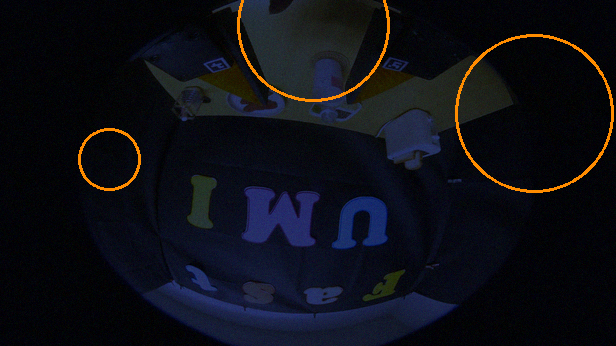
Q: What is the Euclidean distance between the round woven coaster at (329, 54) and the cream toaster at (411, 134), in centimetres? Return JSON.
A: {"answer_cm": 38.1}
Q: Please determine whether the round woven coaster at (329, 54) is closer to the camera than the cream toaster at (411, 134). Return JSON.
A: {"answer": true}
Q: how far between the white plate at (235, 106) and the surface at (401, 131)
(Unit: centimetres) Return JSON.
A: {"answer_cm": 59.6}
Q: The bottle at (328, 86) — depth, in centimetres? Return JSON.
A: {"answer_cm": 22.5}
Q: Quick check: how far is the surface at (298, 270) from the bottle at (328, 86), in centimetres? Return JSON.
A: {"answer_cm": 85.7}
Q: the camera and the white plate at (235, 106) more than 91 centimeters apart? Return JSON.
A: {"answer": false}
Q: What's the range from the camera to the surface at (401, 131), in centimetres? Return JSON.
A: {"answer_cm": 47.2}
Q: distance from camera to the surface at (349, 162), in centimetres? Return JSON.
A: {"answer_cm": 74.6}
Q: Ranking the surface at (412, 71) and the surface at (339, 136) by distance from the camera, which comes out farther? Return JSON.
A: {"answer": "surface at (339, 136)"}
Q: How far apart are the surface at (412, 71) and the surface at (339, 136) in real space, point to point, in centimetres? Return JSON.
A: {"answer_cm": 71.6}
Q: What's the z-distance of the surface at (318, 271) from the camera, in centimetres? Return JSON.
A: {"answer_cm": 64.3}
